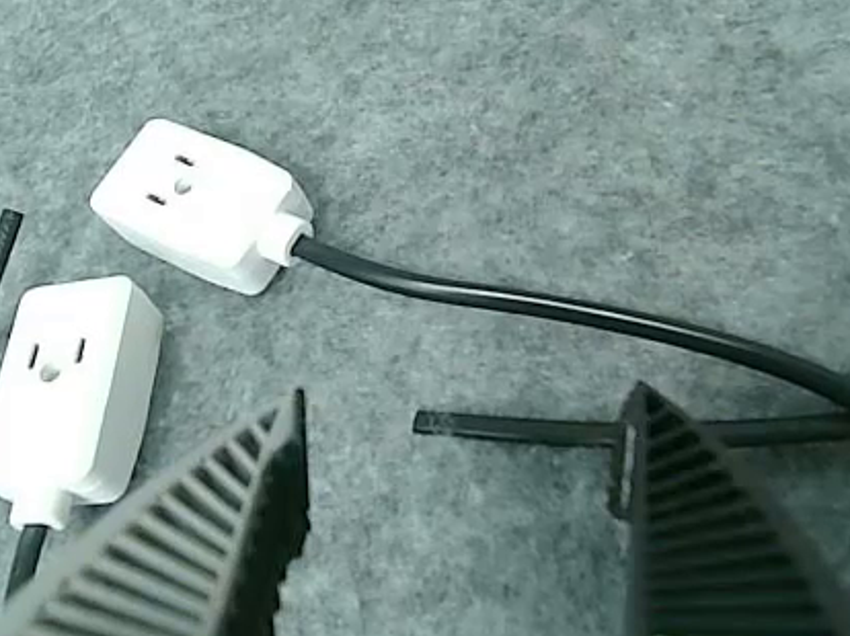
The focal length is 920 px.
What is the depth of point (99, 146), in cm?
27.1
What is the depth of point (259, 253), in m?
0.220
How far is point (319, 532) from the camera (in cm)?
19.5
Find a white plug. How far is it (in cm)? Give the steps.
Position in the image: (68, 409)
Opposite edges: (43, 525), (97, 280)
Apparent size = √((97 - 43)² + (525 - 280)²) = 251 px
Actual size ≈ 5.5 cm
Distance = focal length × actual size / apparent size = 920 × 5.5 / 251 = 20.2 cm
